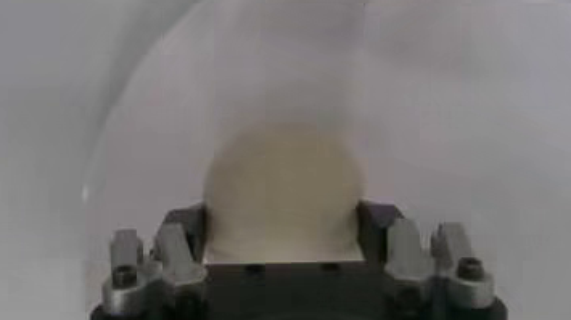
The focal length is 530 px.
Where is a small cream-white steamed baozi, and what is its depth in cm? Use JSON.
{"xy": [282, 187], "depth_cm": 23.0}
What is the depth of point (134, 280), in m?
0.15
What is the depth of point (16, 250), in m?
0.28
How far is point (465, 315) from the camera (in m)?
0.15
